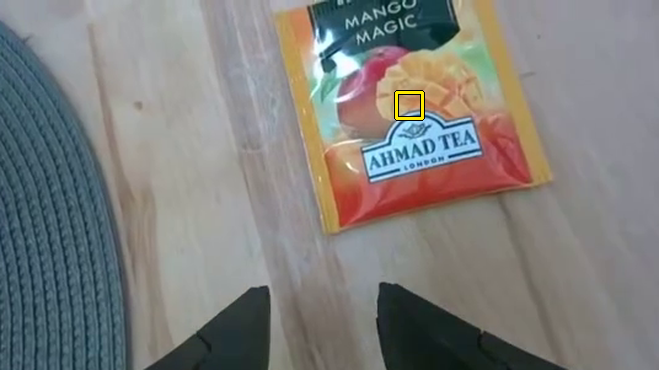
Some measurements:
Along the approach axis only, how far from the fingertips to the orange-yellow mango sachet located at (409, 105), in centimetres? 2.7 centimetres.
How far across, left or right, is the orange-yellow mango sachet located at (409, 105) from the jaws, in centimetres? 2.7 centimetres right.
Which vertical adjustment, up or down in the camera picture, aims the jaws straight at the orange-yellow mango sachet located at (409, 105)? Up.
